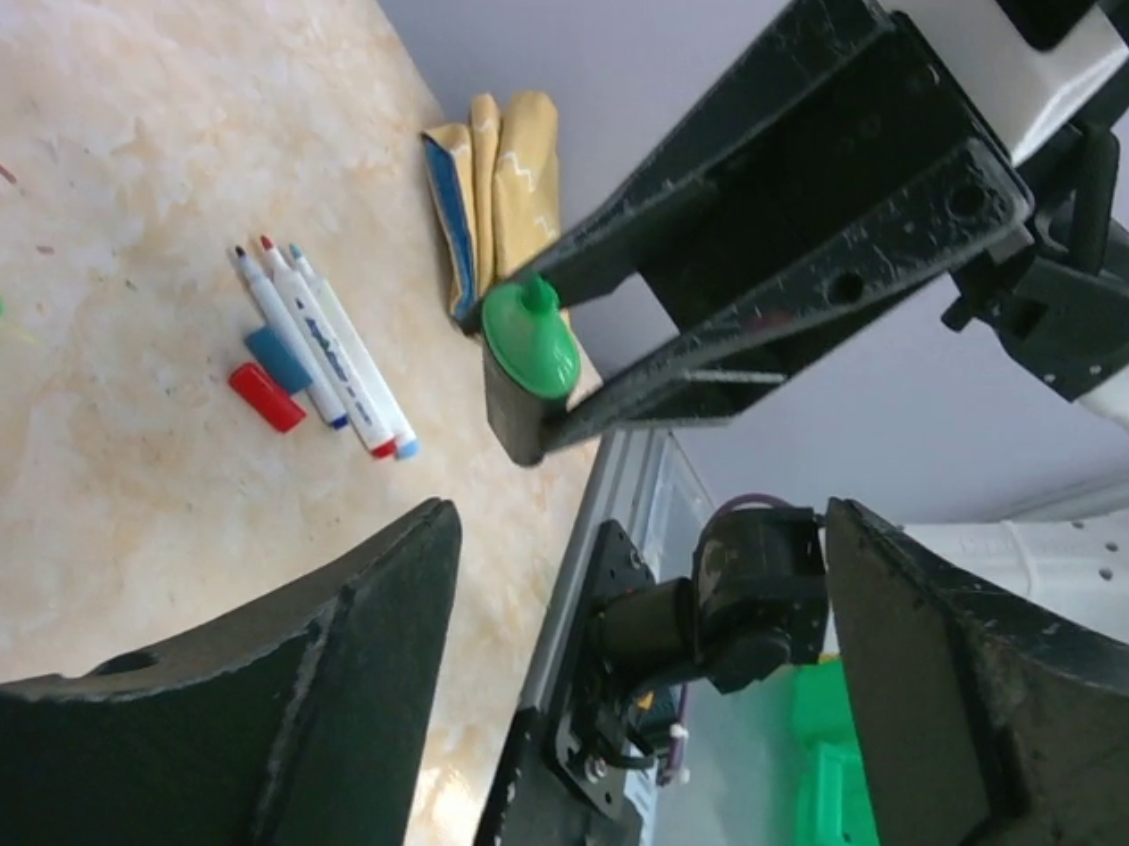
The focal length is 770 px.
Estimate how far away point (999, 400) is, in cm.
70.5
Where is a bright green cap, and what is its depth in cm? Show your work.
Location: (529, 338)
Opposite edges: (507, 283), (553, 399)
Size in the image = sqrt((553 - 507)^2 + (399 - 283)^2) = 125 px
True size ≈ 2.6 cm
Distance from the camera = focal length * true size / size in the image = 770 * 2.6 / 125 = 16.0 cm
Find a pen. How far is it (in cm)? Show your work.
Location: (277, 315)
Opposite edges: (239, 247), (341, 428)
Size in the image = sqrt((341 - 239)^2 + (428 - 247)^2) = 208 px
True size ≈ 8.7 cm
Distance from the camera = focal length * true size / size in the image = 770 * 8.7 / 208 = 32.2 cm
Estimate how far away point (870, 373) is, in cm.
71.1
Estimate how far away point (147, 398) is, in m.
0.267
